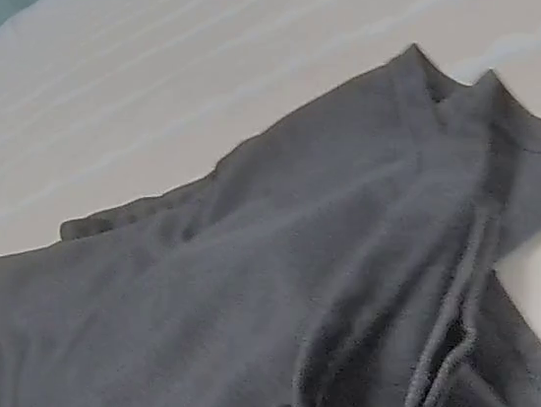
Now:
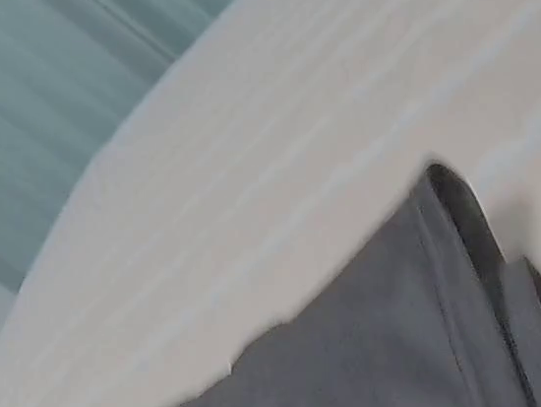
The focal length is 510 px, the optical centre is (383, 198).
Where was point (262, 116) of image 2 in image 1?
out of view
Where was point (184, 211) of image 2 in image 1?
[139, 60]
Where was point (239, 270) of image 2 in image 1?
[212, 107]
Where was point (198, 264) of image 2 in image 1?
[156, 102]
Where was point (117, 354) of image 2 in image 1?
[37, 180]
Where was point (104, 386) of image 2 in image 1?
[16, 209]
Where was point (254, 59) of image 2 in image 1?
out of view
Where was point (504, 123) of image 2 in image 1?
[519, 23]
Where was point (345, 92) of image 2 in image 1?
out of view
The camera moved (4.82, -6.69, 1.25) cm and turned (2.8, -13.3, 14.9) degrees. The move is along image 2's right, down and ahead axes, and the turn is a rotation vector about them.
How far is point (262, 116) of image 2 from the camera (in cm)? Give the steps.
In image 1: out of view, so can't triangulate
Estimated depth ≈ 45.9 cm
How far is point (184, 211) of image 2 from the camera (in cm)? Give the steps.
In image 1: (139, 60)
Lens distortion: too large to triangulate
Estimated depth ≈ 46.4 cm
